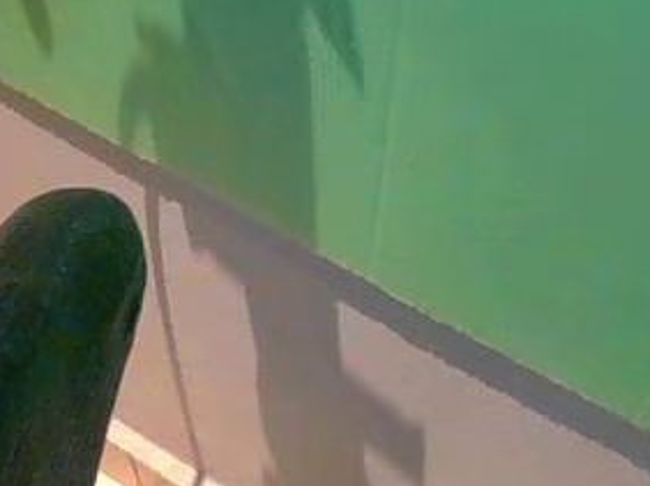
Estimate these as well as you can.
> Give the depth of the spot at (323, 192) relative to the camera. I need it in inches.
The camera is 14.4 in from the spot at (323, 192).
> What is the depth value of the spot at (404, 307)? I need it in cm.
Estimated at 39.8 cm.
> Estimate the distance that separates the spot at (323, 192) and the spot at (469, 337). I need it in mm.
Roughly 85 mm in a straight line.
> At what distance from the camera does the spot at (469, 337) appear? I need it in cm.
Close to 38.3 cm.
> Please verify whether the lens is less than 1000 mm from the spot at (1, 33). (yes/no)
Yes
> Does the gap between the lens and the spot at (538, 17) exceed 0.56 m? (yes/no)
No
